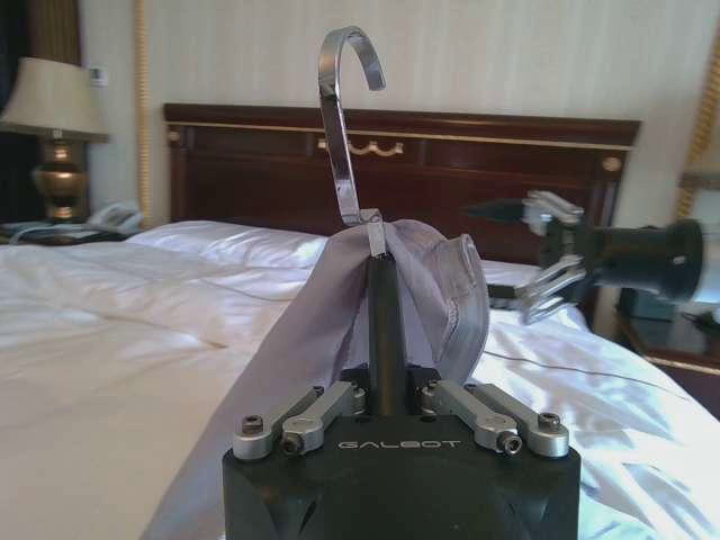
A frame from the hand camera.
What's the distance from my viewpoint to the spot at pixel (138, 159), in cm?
224.8 cm
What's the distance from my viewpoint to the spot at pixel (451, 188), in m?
1.699 m
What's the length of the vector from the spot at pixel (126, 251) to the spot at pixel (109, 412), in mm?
916 mm
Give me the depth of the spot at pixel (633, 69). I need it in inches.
57.9 in
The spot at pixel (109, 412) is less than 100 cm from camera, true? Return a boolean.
True
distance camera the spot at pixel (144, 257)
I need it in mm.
1357 mm
